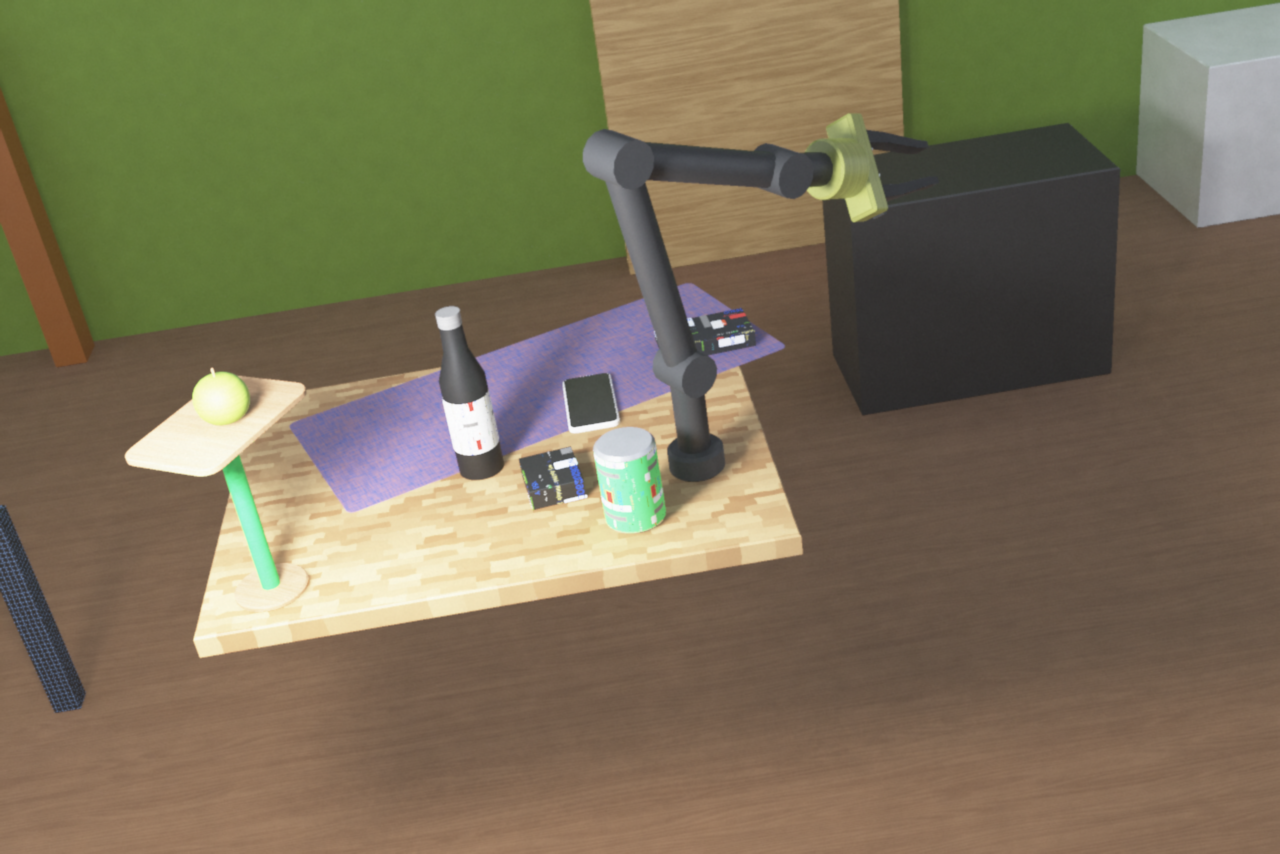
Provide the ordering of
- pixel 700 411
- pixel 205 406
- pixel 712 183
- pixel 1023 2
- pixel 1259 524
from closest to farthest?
pixel 205 406 → pixel 712 183 → pixel 700 411 → pixel 1259 524 → pixel 1023 2

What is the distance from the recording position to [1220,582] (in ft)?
9.666

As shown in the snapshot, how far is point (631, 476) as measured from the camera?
66.83 inches

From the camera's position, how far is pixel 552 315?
438.6 centimetres

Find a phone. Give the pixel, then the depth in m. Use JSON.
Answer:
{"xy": [590, 403], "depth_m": 2.009}

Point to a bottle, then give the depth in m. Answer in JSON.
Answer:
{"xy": [467, 402], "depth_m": 1.832}

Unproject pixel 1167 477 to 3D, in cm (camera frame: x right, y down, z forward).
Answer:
(118.9, 11.4, 327.6)

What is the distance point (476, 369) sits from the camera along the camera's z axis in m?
1.829

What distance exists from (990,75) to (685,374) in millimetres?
3115

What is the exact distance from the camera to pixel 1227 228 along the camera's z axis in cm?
429.8

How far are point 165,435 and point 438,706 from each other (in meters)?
1.444

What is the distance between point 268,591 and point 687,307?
82.0 cm

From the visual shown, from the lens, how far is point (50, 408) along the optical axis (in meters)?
4.290

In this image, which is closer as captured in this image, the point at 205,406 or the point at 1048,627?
the point at 205,406

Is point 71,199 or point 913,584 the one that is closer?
point 913,584

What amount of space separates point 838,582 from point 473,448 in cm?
142.8

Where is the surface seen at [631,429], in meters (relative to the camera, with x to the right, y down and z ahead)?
(-0.010, 0.003, 1.738)

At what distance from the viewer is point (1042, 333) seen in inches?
141.75

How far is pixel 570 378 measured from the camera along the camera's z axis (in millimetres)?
2078
